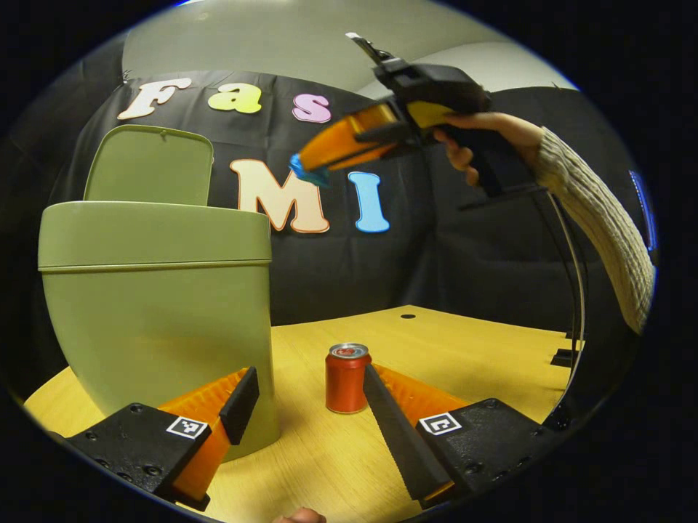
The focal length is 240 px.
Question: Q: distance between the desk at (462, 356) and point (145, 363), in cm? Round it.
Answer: 54cm

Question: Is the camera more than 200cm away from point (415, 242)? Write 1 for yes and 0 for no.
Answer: 0

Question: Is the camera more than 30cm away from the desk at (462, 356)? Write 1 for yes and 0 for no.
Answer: 1

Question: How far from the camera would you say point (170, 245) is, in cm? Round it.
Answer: 11cm

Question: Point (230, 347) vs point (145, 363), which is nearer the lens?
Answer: point (145, 363)

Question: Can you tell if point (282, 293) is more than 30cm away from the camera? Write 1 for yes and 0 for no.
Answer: 1

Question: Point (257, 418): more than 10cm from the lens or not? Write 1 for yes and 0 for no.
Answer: 1

